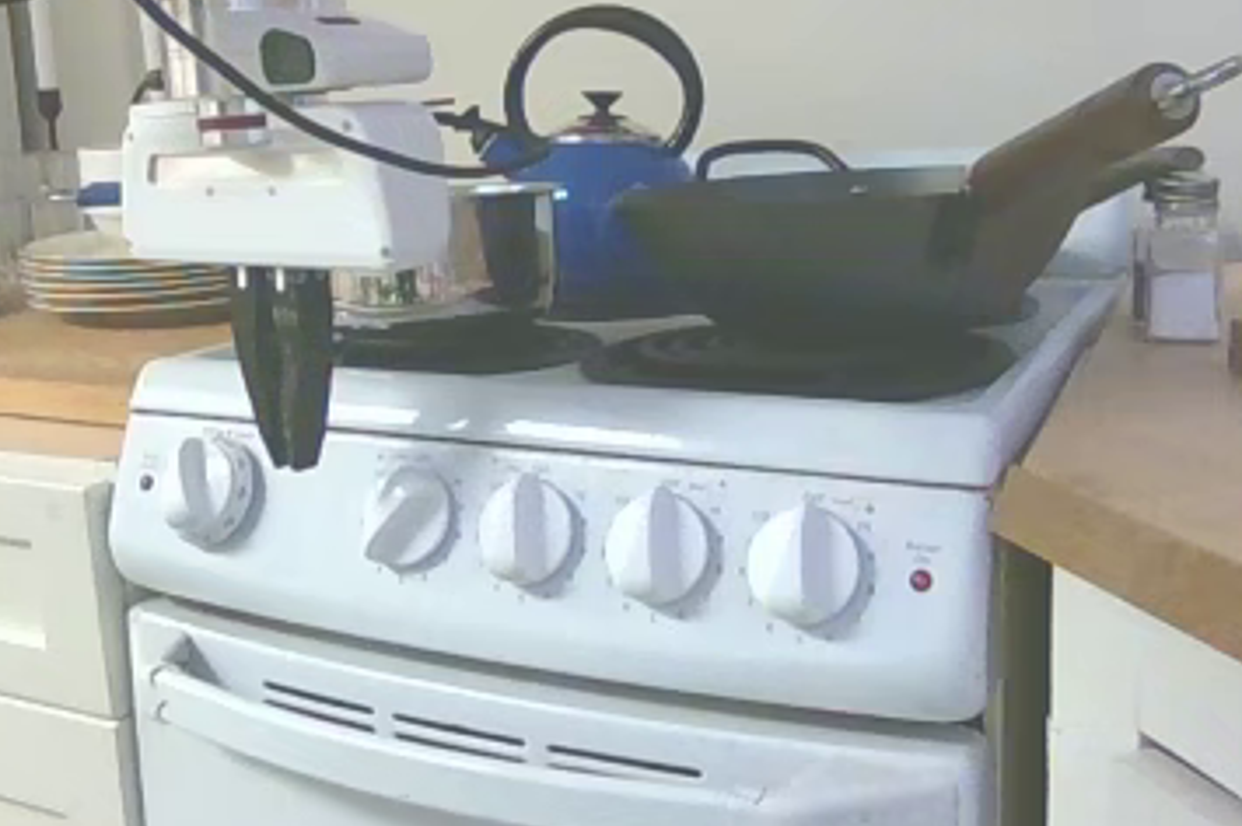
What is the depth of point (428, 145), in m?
0.61
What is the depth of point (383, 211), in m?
0.59
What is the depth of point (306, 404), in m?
0.66
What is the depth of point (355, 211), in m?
0.60
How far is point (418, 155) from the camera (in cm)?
60.0
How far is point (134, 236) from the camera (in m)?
0.70
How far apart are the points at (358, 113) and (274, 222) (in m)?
0.08
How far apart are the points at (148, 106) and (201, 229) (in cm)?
8.2
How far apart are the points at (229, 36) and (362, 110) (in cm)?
7.3
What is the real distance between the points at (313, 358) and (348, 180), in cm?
10.3
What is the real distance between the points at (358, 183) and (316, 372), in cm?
11.3
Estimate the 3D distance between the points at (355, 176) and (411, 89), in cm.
5.3
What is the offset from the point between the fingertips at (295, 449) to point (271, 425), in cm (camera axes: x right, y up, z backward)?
-1.0, 1.3, 0.8
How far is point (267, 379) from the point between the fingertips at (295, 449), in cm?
3.8
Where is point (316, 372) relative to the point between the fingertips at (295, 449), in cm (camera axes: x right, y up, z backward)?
1.2, 3.8, 1.2
